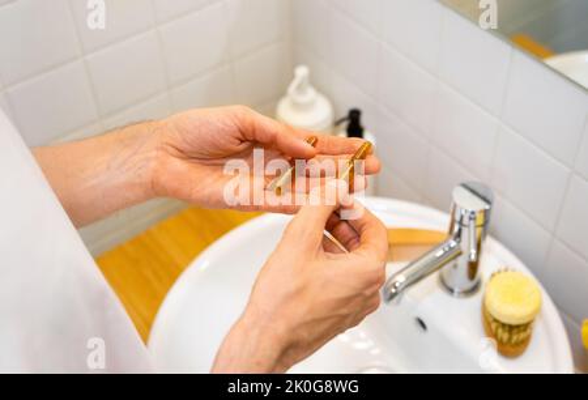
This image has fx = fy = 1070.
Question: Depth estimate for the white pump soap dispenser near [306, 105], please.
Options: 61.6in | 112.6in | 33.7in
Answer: 61.6in

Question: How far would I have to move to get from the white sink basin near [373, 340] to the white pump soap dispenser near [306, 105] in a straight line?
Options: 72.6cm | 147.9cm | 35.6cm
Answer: 35.6cm

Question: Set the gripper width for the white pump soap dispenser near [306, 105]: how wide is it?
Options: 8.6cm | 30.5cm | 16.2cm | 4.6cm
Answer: 8.6cm

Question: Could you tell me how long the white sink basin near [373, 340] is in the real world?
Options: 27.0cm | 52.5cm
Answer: 52.5cm

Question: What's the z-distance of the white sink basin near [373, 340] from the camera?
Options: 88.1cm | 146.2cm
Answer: 146.2cm

